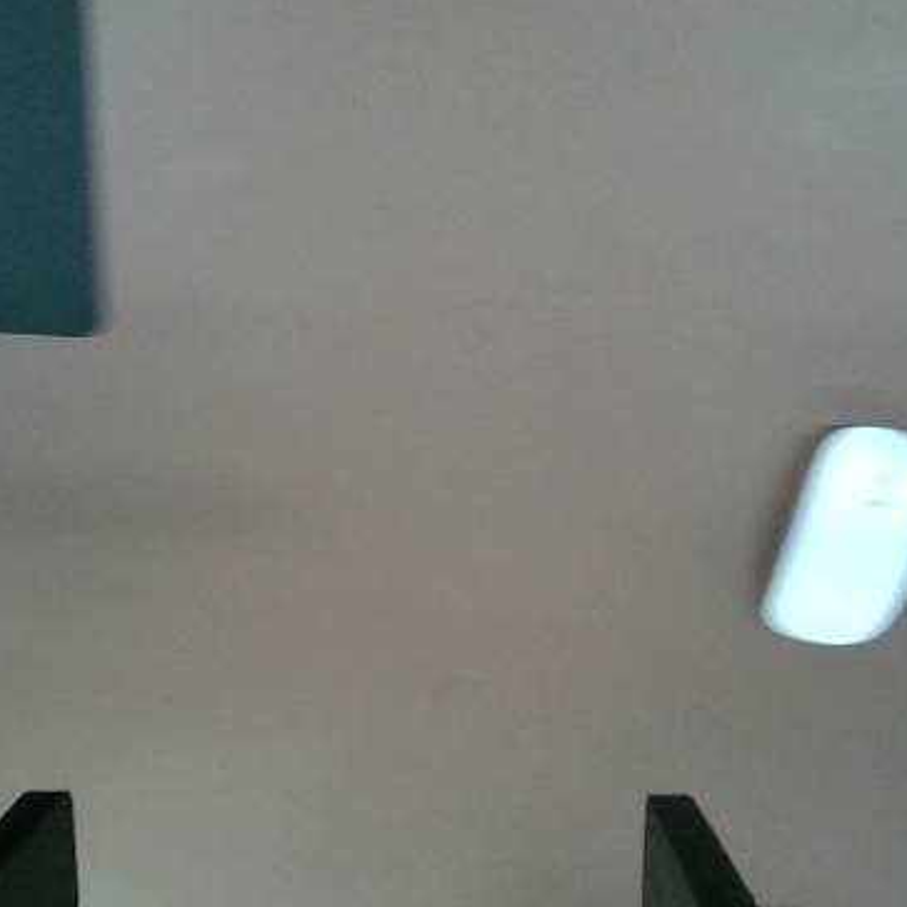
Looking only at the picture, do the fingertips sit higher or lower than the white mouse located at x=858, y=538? Lower
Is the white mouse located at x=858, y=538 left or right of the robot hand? Right
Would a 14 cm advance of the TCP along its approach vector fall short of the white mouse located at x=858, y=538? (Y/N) Y
